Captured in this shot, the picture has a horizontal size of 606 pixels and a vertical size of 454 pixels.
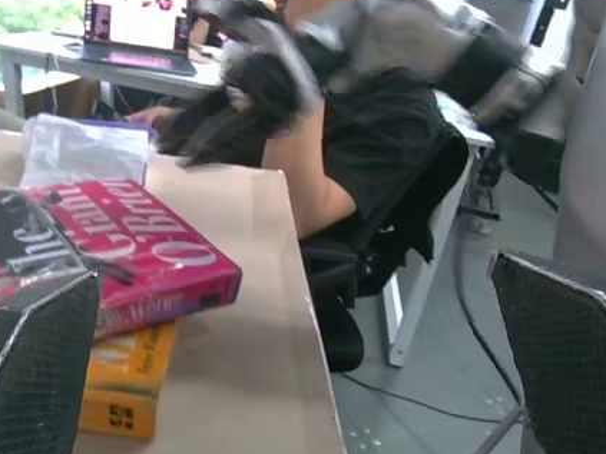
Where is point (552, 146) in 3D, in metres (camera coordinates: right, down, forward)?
(0.153, -0.049, 0.369)

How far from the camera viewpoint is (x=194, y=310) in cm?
33.1

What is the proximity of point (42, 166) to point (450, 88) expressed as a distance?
1.256ft

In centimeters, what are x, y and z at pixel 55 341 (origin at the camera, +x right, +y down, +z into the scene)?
(-3.6, 1.7, 7.7)

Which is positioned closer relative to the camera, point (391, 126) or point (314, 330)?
point (314, 330)

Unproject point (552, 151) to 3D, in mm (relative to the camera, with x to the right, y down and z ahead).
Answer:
(154, -47, 370)

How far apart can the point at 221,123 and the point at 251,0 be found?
0.080 metres

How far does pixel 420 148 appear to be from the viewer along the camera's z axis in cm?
96.2

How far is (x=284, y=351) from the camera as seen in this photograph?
360mm

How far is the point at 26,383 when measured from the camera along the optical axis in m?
0.067

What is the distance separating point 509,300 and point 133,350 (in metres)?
0.232

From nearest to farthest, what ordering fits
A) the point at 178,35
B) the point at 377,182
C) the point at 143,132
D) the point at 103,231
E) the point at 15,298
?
1. the point at 15,298
2. the point at 103,231
3. the point at 143,132
4. the point at 377,182
5. the point at 178,35

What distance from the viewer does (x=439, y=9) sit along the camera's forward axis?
36.8 cm

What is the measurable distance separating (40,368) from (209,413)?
0.778ft

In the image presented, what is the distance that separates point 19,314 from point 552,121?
14.24 inches

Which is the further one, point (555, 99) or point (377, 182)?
point (377, 182)

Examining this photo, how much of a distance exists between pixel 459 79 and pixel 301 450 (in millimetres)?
255

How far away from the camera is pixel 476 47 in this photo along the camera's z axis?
0.375 m

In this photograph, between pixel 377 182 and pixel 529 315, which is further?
pixel 377 182

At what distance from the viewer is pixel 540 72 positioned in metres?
0.373

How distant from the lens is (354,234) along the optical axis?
938 millimetres

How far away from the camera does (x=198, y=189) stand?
1.982ft

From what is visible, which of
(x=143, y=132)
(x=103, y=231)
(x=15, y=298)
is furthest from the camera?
(x=143, y=132)
